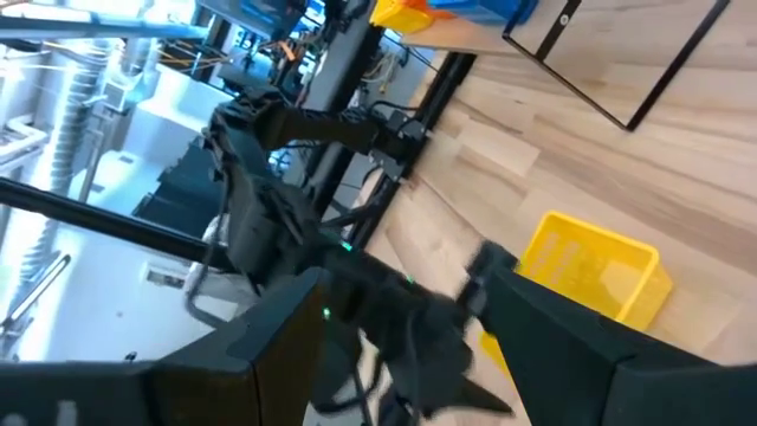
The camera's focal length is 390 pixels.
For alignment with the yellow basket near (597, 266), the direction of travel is right.
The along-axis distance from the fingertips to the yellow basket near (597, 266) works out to 230 mm.
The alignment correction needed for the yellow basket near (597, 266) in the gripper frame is 202 mm right and 119 mm down.
